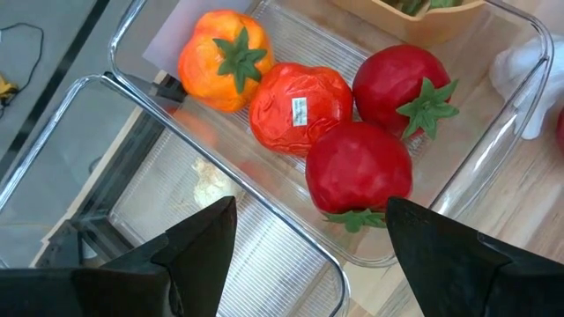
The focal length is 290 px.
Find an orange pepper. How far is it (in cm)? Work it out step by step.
Position in the image: (226, 61)
Edge pixels: (201, 101), (250, 18)
Apparent size = √((250 - 201)² + (101 - 18)²) = 96 px
Actual size ≈ 7.7 cm
Depth = focal length × actual size / apparent size = 290 × 7.7 / 96 = 23.3 cm
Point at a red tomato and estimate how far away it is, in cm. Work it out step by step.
Position in the image: (302, 100)
Edge pixels: (250, 104), (351, 116)
Apparent size = √((351 - 250)² + (116 - 104)²) = 102 px
Actual size ≈ 7.7 cm
Depth = focal length × actual size / apparent size = 290 × 7.7 / 102 = 21.9 cm
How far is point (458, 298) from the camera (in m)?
0.068
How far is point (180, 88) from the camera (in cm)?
28.3
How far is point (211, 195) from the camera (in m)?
0.240
